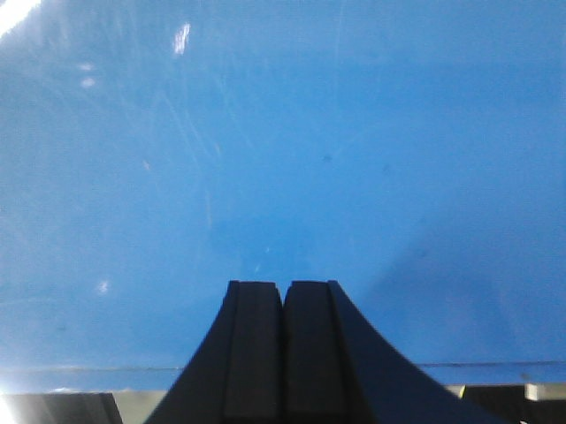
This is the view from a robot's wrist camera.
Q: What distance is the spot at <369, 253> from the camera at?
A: 7.3 inches.
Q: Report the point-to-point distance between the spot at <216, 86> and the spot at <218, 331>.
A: 4.3 inches.
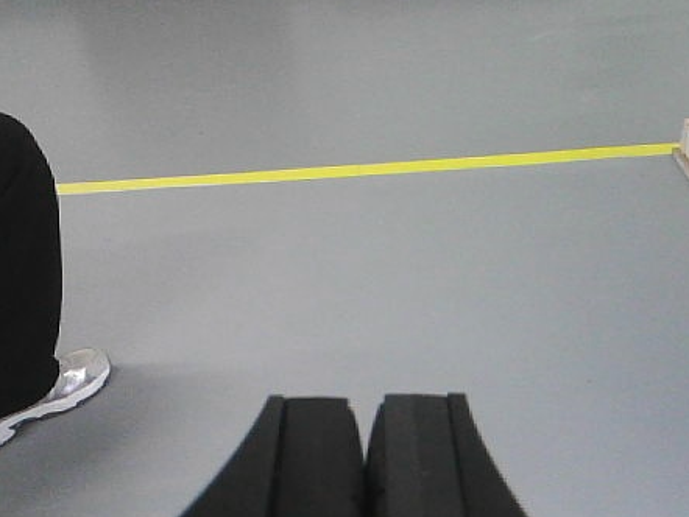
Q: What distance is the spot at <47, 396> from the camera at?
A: 52.4 inches.
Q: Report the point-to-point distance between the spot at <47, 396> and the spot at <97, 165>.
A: 36.2 inches.
